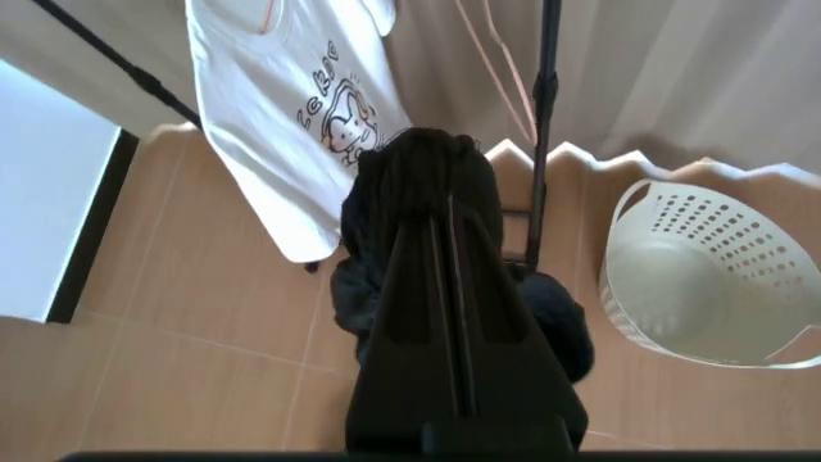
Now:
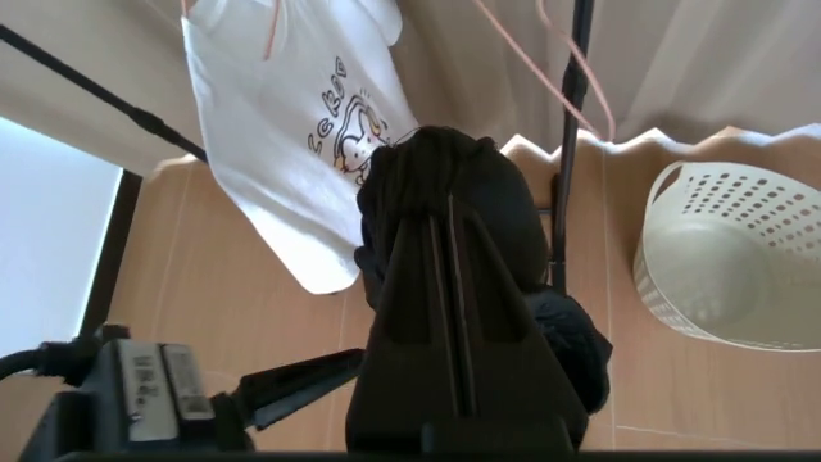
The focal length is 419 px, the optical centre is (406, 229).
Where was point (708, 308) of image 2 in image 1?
[665, 324]
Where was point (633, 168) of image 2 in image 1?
[612, 186]
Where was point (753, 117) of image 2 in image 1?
[729, 147]
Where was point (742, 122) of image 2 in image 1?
[718, 154]
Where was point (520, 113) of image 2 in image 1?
[510, 118]
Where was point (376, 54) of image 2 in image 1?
[368, 42]
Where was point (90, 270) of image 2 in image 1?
[76, 223]
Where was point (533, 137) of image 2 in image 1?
[520, 144]
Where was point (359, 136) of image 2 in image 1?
[347, 118]
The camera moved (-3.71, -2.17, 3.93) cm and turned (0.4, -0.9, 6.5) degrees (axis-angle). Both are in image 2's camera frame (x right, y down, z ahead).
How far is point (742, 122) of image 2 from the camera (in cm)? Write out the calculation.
In image 1: (718, 154)
Lens distortion: small
Corrected for the turn = (718, 154) rotated by (-0.4, 0.9, -6.5) degrees = (717, 121)
Parallax in x = 717 - 742 = -25 px
Pixels from centre = 717 - 406 = 311 px
Depth = (focal length * move right - pixels from centre * move ahead) / parallax = (419 * (-3.71) - 311 * 3.93) / (-25) = (-1554.49 - 1222.23) / (-25) = -2776.72 / (-25) = 111.1 cm
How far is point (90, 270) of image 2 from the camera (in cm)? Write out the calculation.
In image 1: (76, 223)
Lens distortion: small
Corrected for the turn = (76, 223) rotated by (-0.4, 0.9, -6.5) degrees = (88, 263)
Parallax in y = 263 - 270 = -7 px, too small to triangulate
Estimated depth ≈ 150.4 cm
